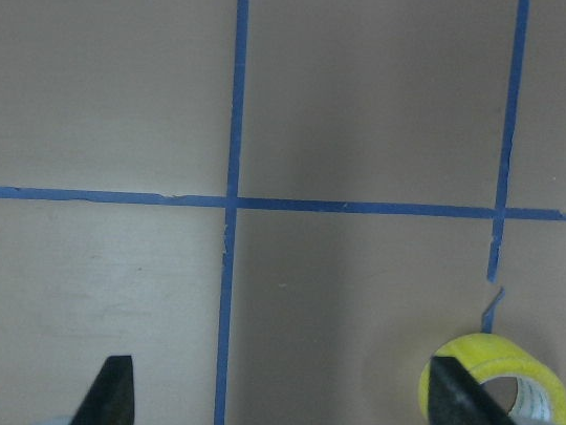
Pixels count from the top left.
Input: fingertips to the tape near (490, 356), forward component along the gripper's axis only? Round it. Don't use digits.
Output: twenty-four centimetres
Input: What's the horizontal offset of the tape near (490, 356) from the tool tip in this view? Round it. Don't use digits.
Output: twenty centimetres right
